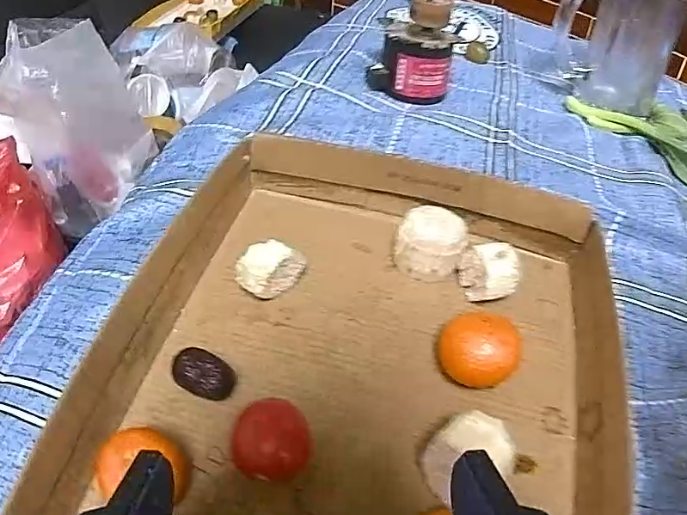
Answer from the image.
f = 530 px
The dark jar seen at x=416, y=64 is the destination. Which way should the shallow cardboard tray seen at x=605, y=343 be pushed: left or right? left
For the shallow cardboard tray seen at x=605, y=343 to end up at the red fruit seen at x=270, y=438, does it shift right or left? left
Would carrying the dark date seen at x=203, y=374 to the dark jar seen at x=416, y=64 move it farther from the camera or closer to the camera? farther
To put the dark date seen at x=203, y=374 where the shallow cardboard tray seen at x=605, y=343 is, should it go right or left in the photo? right
